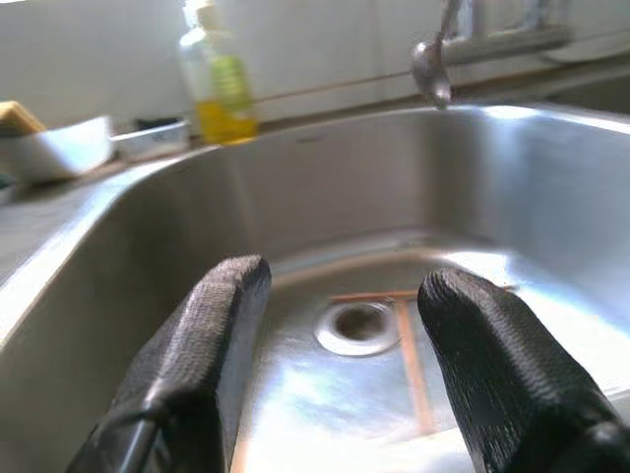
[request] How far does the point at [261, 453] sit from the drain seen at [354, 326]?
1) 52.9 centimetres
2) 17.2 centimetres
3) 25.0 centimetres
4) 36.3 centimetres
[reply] 2
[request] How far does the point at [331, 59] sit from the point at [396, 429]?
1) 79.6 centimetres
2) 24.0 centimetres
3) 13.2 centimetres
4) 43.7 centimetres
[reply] 4
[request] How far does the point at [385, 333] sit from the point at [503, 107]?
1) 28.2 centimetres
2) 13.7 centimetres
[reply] 1
